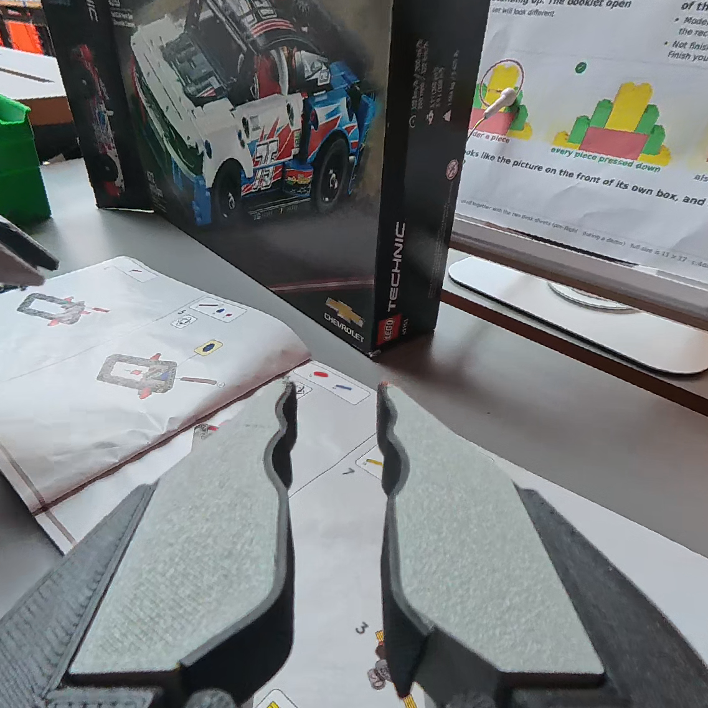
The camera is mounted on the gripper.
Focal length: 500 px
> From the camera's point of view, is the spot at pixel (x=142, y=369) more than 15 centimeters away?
yes
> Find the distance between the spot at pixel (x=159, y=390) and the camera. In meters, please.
approx. 0.311 meters
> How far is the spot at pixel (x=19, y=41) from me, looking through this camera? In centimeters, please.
approx. 446.2 centimeters
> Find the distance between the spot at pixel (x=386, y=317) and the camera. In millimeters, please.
approx. 355 millimeters
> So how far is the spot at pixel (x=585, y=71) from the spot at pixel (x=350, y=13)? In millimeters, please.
approx. 162 millimeters
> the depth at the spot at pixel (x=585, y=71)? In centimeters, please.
approx. 35.5 centimeters
